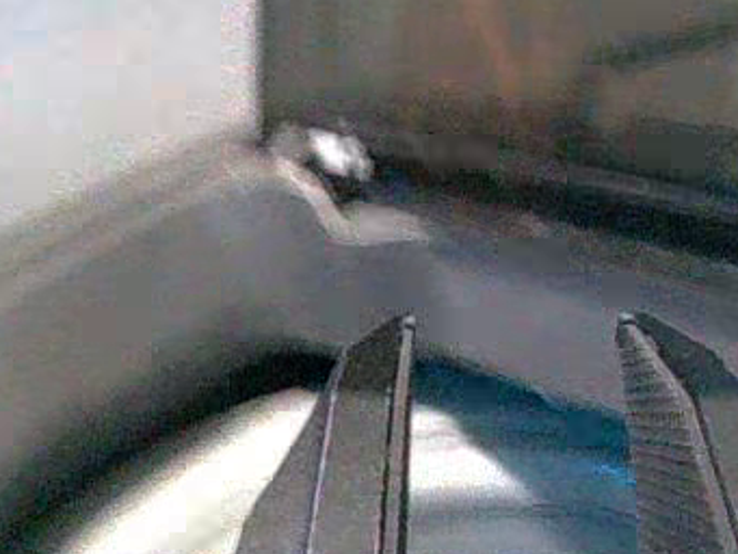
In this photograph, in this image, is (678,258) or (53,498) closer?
(678,258)

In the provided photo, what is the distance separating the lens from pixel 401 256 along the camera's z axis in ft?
1.185

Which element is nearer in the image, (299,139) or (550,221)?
(550,221)

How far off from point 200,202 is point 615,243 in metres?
0.180

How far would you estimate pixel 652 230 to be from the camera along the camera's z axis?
312 millimetres

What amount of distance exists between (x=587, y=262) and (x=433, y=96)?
0.340ft

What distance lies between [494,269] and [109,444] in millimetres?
181

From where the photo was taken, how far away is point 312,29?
39.1 centimetres

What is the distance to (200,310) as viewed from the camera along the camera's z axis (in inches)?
15.67

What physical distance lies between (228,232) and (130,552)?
0.450 ft

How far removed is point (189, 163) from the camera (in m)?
0.384

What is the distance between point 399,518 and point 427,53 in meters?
0.306

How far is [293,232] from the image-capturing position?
37.8 cm

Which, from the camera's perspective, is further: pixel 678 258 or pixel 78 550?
pixel 78 550

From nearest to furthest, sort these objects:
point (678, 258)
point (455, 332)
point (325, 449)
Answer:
point (325, 449), point (678, 258), point (455, 332)

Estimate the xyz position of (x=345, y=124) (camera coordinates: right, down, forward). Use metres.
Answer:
(-0.010, -0.069, 0.394)

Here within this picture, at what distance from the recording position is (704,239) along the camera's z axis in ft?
0.988

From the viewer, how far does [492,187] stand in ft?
1.134

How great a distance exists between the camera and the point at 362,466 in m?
0.080

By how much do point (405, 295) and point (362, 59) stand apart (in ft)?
0.344

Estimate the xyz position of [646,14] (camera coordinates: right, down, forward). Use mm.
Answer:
(97, -92, 297)

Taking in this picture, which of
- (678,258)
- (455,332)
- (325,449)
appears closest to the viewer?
(325,449)

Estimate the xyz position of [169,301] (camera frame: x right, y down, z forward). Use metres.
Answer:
(-0.086, 0.010, 0.389)
